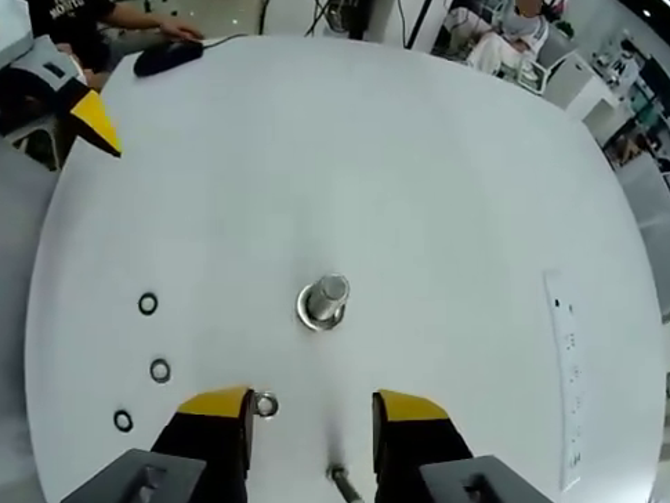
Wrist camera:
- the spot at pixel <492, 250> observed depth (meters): 0.281
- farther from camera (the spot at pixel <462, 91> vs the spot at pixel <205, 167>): spot at pixel <462, 91>
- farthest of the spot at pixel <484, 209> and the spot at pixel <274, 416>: spot at pixel <484, 209>
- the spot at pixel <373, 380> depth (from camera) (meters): 0.207
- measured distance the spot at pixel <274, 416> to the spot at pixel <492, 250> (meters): 0.261
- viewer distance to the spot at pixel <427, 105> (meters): 0.363
